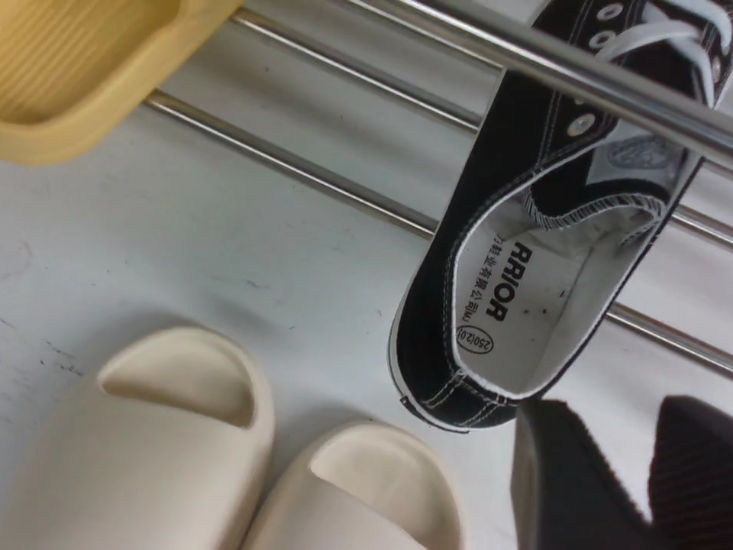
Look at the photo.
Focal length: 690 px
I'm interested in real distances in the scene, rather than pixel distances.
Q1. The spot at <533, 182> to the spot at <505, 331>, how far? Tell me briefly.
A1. They're about 63 mm apart.

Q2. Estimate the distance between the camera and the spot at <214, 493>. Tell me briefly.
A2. Depth: 309 mm.

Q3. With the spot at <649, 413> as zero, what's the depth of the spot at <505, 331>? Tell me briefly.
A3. Around -100 mm, I think.

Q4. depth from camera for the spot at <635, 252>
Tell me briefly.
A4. 249 mm, roughly.

